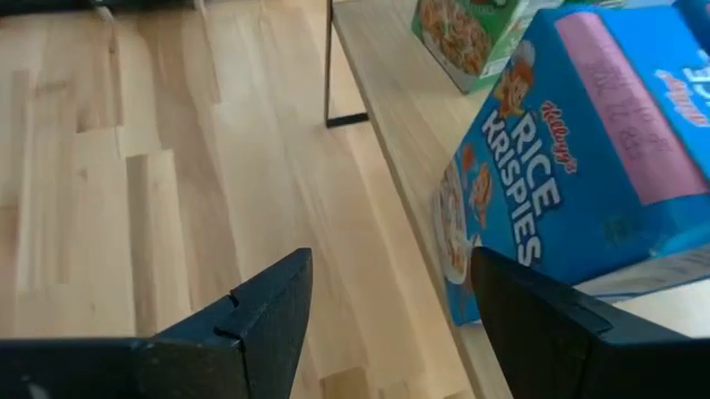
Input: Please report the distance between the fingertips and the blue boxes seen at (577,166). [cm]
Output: The blue boxes seen at (577,166) lies roughly 5.4 cm from the fingertips.
